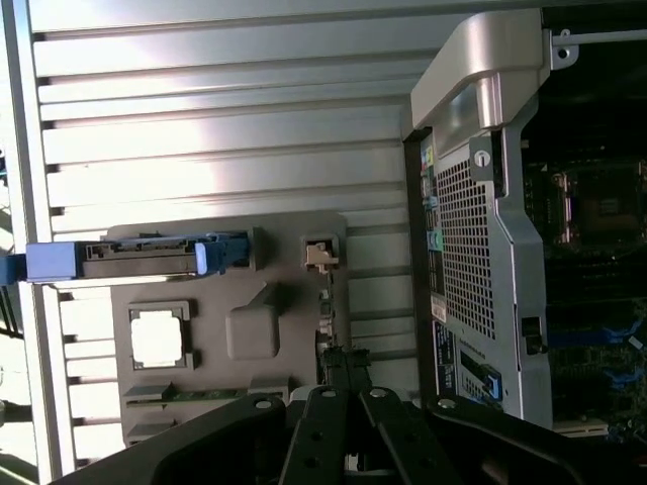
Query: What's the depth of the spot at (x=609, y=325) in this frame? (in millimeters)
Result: 356 millimeters
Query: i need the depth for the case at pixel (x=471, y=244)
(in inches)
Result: 10.2 inches
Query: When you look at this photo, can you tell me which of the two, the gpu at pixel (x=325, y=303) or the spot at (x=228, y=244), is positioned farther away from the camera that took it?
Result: the gpu at pixel (x=325, y=303)
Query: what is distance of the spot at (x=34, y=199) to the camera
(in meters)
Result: 0.366 meters
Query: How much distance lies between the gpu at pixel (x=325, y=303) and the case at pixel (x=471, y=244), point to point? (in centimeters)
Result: 11.4 centimeters
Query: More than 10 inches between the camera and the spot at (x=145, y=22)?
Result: yes
